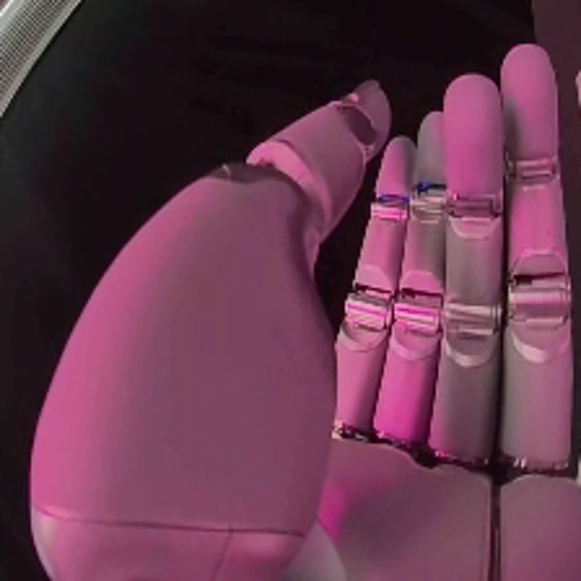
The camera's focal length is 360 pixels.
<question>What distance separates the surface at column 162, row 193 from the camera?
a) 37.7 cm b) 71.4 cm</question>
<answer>b</answer>
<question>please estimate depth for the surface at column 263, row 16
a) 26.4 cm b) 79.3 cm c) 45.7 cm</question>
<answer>b</answer>
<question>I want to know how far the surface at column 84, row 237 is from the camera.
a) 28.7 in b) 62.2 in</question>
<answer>a</answer>
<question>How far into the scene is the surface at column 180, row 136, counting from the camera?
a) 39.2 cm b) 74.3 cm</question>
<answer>b</answer>
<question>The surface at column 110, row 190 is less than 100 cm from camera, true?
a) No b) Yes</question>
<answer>b</answer>
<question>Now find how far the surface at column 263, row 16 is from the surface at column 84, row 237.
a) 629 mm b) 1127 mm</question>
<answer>a</answer>
